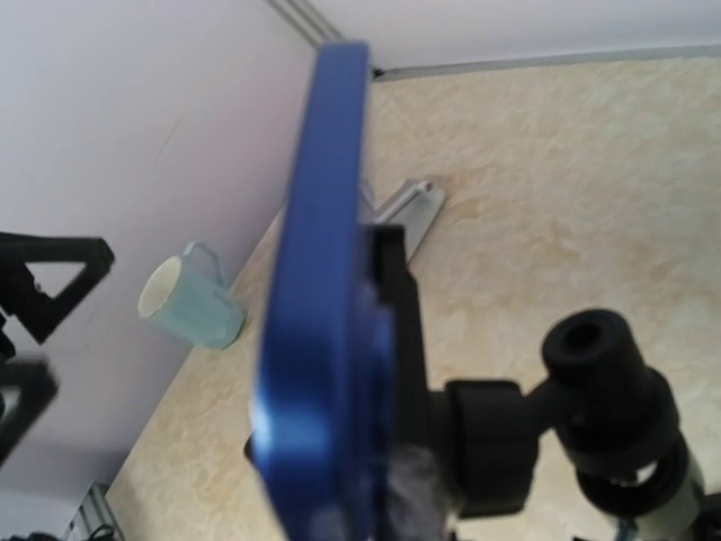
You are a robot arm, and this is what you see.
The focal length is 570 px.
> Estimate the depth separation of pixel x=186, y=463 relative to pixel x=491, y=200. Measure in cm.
10.2 centimetres
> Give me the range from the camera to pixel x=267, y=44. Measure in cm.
79.9 centimetres
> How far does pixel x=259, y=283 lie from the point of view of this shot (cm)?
73.5 centimetres
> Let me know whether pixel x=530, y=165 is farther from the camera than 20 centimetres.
yes
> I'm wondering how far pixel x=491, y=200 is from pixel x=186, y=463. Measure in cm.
44.7 centimetres
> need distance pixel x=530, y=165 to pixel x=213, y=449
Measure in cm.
44.7 centimetres
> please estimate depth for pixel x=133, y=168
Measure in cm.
71.9 centimetres
